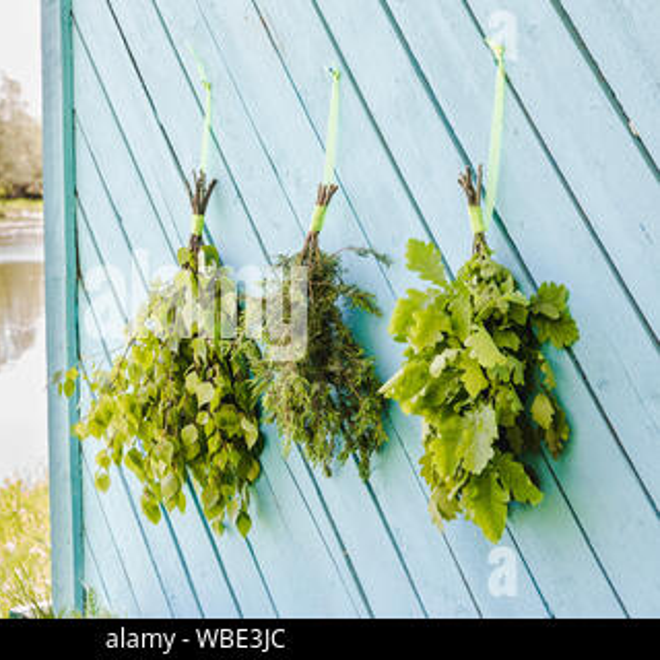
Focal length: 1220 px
Give your best guess for how wide the oak leaf bundle is. Use metres. No need to be exact.
~0.2 metres.
What does the oak leaf bundle measure lengthwise in metres? No need to be exact.
~0.5 metres.
Distance of the oak leaf bundle from the lens in metres? No need to be exact.
~1.6 metres.
